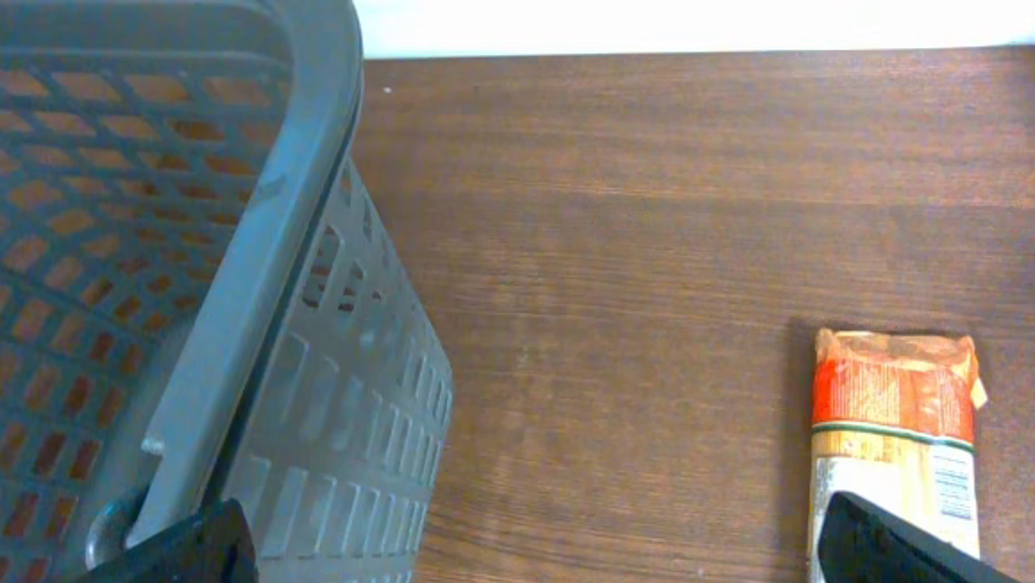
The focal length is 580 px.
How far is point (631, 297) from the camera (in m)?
0.420
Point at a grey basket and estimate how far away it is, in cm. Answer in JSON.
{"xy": [206, 360], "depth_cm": 12.1}
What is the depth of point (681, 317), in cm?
40.8
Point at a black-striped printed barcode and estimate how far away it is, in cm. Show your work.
Location: (950, 467)
Edges: (950, 458), (957, 517)
Size in pixels = √((957 − 950)² + (517 − 458)²) = 59 px
Actual size ≈ 3.1 cm
Depth = focal length × actual size ÷ size in pixels = 580 × 3.1 ÷ 59 = 30.5 cm
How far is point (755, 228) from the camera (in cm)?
42.6
